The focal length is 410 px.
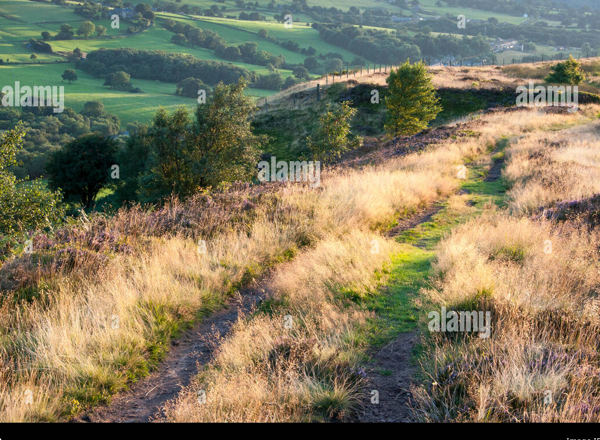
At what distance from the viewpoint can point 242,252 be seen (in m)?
8.47

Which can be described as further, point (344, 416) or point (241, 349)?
point (241, 349)

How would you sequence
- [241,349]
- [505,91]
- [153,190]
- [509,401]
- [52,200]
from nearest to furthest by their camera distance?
[509,401] < [241,349] < [52,200] < [153,190] < [505,91]

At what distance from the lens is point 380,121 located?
46.5m

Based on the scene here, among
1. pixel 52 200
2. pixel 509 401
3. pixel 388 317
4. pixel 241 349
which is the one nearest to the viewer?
pixel 509 401

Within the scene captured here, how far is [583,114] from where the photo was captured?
3130 cm

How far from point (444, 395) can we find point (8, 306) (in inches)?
232

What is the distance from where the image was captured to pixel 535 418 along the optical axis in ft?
12.3

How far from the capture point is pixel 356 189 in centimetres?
1242

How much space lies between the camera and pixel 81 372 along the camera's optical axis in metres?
4.79

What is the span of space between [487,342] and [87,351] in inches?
194

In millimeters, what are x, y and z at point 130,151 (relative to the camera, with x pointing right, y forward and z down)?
(-19883, 46647, -8045)

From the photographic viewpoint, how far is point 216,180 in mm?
27235

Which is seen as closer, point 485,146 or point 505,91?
point 485,146

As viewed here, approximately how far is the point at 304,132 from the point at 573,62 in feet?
106

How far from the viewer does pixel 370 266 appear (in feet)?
25.8

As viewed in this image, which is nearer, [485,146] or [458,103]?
[485,146]

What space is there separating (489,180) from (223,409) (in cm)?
1514

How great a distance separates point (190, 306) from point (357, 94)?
158 feet

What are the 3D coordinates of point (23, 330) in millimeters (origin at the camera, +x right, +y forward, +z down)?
(-3727, 5448, 1485)

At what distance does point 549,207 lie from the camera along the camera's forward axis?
10266mm

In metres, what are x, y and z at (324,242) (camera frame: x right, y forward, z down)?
(0.54, 9.04, 0.48)

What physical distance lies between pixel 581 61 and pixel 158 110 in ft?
240
